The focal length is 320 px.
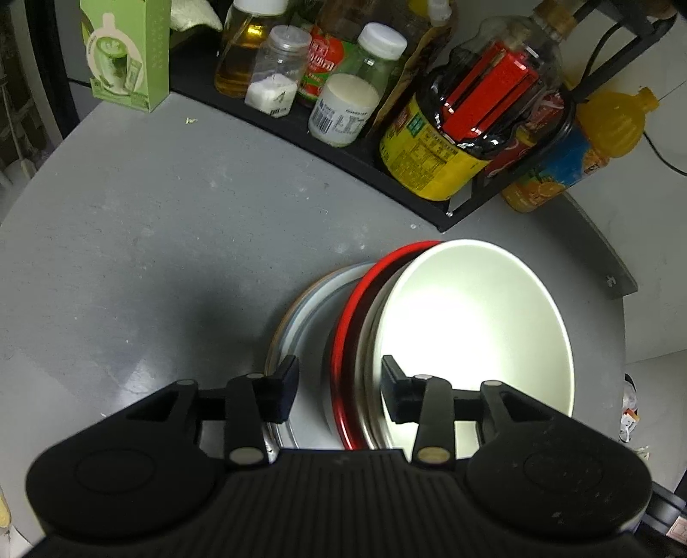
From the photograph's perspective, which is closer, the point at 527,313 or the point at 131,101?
the point at 527,313

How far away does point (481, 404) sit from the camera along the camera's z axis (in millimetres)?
89

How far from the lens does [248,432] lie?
69mm

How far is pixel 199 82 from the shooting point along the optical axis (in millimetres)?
261

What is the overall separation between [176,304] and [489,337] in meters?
0.22

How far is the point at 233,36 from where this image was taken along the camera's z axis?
0.714ft

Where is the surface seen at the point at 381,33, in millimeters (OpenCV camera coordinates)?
(33, -198, 194)

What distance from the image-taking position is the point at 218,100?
26.7 cm

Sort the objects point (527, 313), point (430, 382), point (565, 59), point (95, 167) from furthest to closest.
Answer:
point (565, 59) > point (95, 167) > point (527, 313) > point (430, 382)

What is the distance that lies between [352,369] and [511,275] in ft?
0.37

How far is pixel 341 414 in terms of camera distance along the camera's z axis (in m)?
0.13

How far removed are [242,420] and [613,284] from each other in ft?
2.48

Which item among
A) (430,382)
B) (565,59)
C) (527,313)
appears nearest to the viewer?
(430,382)

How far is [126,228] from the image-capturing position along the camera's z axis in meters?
0.21

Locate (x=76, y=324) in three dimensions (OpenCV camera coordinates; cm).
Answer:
(-19.7, 2.9, 18.0)

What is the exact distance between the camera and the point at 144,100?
0.23 m

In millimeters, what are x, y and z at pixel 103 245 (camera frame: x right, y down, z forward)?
(-187, -31, 203)

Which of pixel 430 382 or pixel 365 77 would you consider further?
pixel 365 77

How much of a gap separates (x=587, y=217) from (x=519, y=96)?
38.8 cm

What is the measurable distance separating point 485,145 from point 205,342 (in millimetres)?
275

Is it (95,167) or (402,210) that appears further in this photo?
(402,210)

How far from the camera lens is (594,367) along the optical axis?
1.316ft

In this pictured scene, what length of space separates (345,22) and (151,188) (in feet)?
0.73
